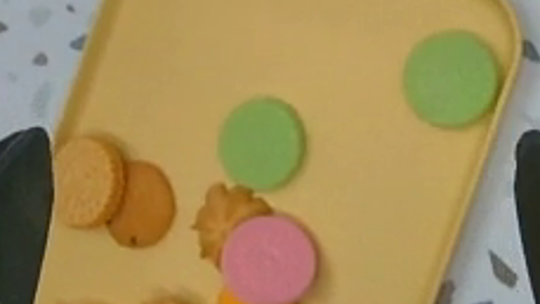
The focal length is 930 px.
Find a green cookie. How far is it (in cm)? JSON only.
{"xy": [451, 76], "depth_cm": 42.4}
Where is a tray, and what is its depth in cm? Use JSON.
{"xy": [236, 3], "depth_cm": 47.9}
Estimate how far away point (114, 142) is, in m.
0.496
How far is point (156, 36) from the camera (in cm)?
49.5
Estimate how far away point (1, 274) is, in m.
0.124
